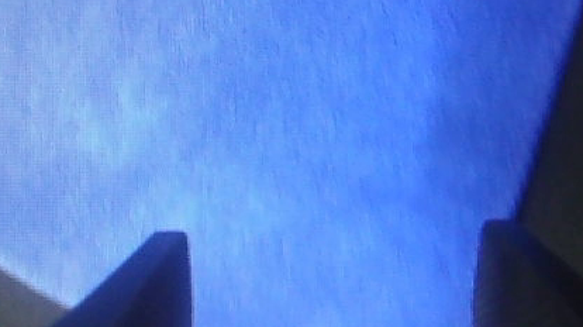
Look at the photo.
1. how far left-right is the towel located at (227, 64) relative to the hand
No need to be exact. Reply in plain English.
Laterally, the towel located at (227, 64) lies away from the gripper tips by 3 centimeters to the left.
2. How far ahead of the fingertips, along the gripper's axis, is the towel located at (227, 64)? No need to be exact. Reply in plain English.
Measured along the approach axis, the fingertips are short of the towel located at (227, 64) by 10 centimeters.
